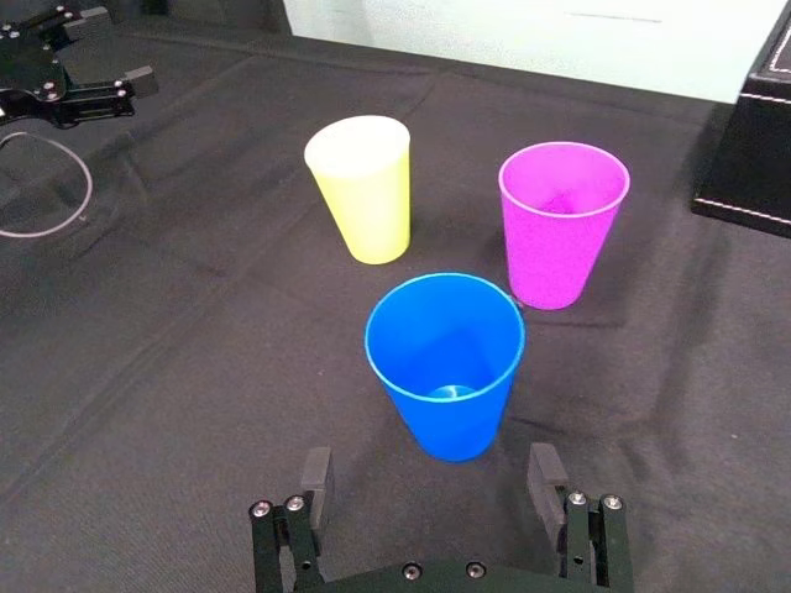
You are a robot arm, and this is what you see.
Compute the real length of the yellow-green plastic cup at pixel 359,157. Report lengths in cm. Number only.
9.3

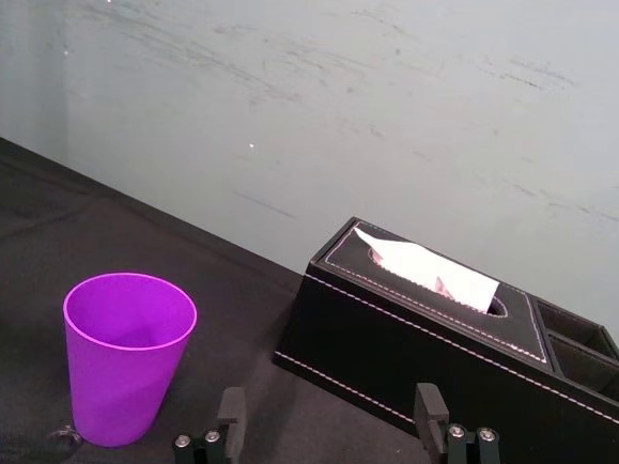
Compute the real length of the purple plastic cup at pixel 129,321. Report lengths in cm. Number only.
9.3

